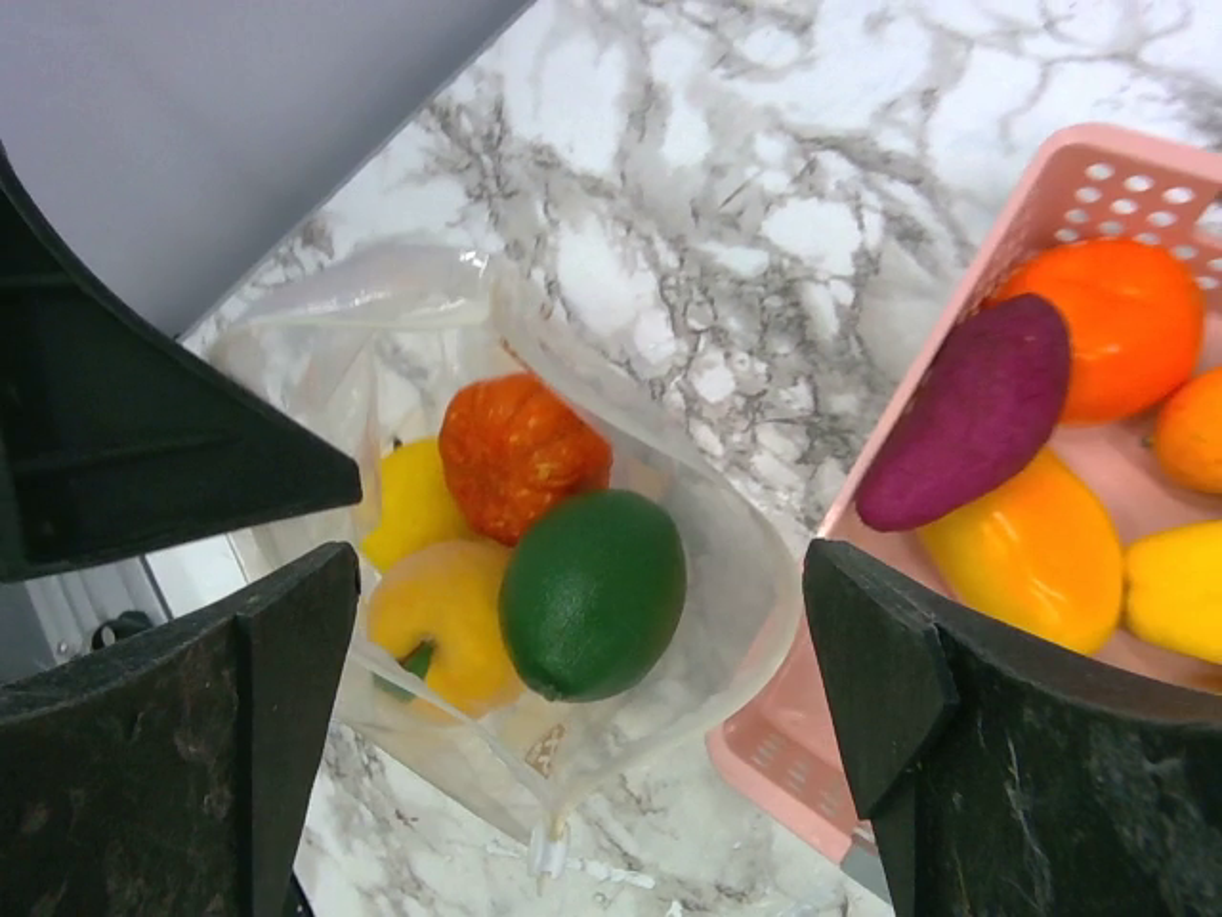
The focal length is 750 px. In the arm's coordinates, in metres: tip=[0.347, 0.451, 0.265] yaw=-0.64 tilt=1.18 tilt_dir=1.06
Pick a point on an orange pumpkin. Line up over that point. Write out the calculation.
Orange pumpkin: at (520, 453)
Spot straight below the gripper: (744, 628)
Gap right in the image ≈ -0.071 m
Gap up in the image ≈ 0.065 m
Image right, in the arm's axes = (cos(yaw), sin(yaw)) = (cos(-0.64), sin(-0.64)) = (0.802, -0.597)
Image up, in the arm's axes = (-sin(yaw), cos(yaw)) = (0.597, 0.802)
Move = gap right * image right + gap up * image up = -0.071 * (0.802, -0.597) + 0.065 * (0.597, 0.802) = (-0.018, 0.095) m
Target = tip + move = (0.347, 0.451) + (-0.018, 0.095) = (0.329, 0.546) m
Distance to move = sqrt((-0.018)^2 + 0.095^2) = 0.097 m
Already lined up (within 0.02 m)? 0.097 >= 0.02, so no
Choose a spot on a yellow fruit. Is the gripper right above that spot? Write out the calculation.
Yellow fruit: at (1173, 606)
Spot straight below the gripper: (744, 628)
Gap right in the image ≈ 0.168 m
Gap up in the image ≈ -0.002 m
Image right, in the arm's axes = (cos(yaw), sin(yaw)) = (cos(-0.64), sin(-0.64)) = (0.802, -0.597)
Image up, in the arm's axes = (-sin(yaw), cos(yaw)) = (0.597, 0.802)
Move = gap right * image right + gap up * image up = 0.168 * (0.802, -0.597) + (-0.002) * (0.597, 0.802) = (0.134, -0.102) m
Target = tip + move = (0.347, 0.451) + (0.134, -0.102) = (0.481, 0.349) m
Distance to move = sqrt(0.134^2 + (-0.102)^2) = 0.168 m
Lined up (within 0.02 m)? 0.168 >= 0.02, so no
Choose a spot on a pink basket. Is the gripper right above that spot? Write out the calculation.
Pink basket: at (1100, 180)
Spot straight below the gripper: (744, 628)
Gap right in the image ≈ 0.167 m
Gap up in the image ≈ 0.169 m
Image right, in the arm's axes = (cos(yaw), sin(yaw)) = (cos(-0.64), sin(-0.64)) = (0.802, -0.597)
Image up, in the arm's axes = (-sin(yaw), cos(yaw)) = (0.597, 0.802)
Move = gap right * image right + gap up * image up = 0.167 * (0.802, -0.597) + 0.169 * (0.597, 0.802) = (0.235, 0.036) m
Target = tip + move = (0.347, 0.451) + (0.235, 0.036) = (0.582, 0.487) m
Distance to move = sqrt(0.235^2 + 0.036^2) = 0.238 m
Lined up (within 0.02 m)? 0.238 >= 0.02, so no
